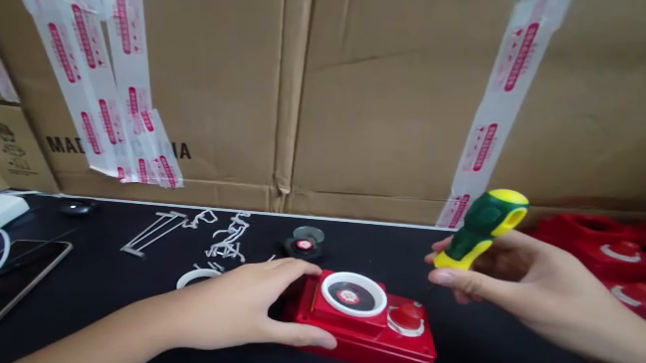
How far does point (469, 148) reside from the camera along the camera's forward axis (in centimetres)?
45.9

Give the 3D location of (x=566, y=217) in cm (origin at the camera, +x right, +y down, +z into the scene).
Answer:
(31.8, 6.8, 48.9)

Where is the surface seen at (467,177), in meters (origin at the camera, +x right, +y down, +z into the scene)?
(0.192, -0.006, 0.481)

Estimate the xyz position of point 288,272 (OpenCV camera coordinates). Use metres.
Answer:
(-0.031, 0.106, 0.265)

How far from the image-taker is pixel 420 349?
9.84 inches

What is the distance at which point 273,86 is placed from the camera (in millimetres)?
392

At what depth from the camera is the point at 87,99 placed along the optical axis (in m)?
0.376

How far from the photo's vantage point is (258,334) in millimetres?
217

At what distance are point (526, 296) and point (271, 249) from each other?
0.256m

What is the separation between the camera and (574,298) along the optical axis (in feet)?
0.767

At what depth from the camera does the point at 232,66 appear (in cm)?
37.3

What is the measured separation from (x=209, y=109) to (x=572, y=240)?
532 millimetres

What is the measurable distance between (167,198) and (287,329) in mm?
362

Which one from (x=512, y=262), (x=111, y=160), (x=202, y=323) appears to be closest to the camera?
(x=202, y=323)

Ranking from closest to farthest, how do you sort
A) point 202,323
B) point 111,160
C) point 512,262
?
1. point 202,323
2. point 512,262
3. point 111,160

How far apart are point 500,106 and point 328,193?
0.253 meters

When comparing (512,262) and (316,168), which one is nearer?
(512,262)

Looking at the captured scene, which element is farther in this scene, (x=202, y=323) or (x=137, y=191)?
(x=137, y=191)

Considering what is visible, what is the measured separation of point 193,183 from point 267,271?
0.284 meters

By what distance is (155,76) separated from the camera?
369 mm

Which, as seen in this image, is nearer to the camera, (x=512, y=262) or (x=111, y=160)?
(x=512, y=262)

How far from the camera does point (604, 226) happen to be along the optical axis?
0.484m

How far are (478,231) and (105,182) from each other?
19.94 inches
